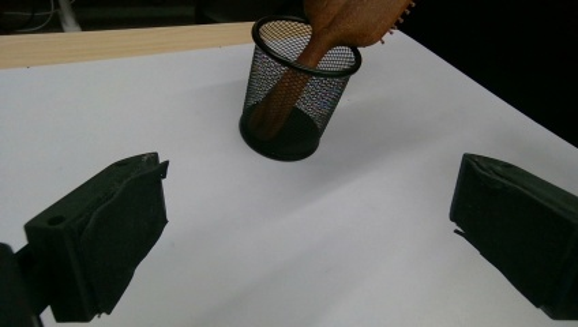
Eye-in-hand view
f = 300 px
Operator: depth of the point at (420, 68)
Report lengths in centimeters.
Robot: 49.5 centimeters
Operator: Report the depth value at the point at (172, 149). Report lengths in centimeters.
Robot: 25.6 centimeters
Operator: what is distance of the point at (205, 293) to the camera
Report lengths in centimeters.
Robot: 18.7 centimeters
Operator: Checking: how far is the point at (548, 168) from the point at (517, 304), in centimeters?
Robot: 24.4 centimeters
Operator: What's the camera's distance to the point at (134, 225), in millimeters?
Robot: 71 millimeters
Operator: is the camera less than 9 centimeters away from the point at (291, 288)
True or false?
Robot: False
